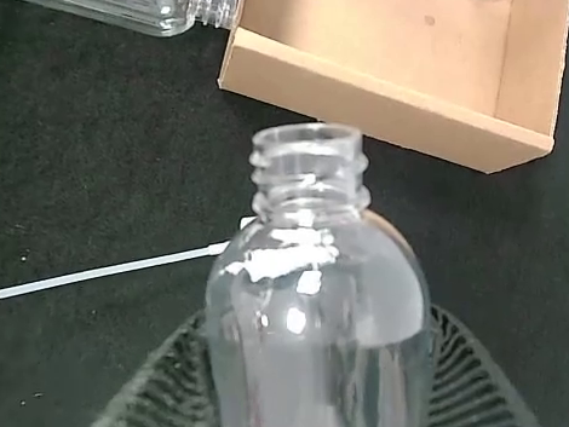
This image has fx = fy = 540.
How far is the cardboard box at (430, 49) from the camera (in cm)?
25.0
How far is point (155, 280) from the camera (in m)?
0.24
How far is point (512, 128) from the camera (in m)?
0.24
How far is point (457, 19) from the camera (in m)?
0.29
